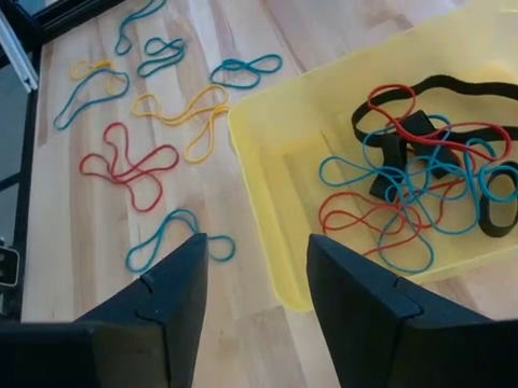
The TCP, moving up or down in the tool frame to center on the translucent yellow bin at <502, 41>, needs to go 72 millimeters up.
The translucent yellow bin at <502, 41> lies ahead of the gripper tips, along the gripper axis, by 229 millimeters.
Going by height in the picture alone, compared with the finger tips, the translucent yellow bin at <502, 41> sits higher.
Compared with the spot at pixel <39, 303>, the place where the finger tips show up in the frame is higher.
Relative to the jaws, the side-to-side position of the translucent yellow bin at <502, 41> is 222 millimeters right.
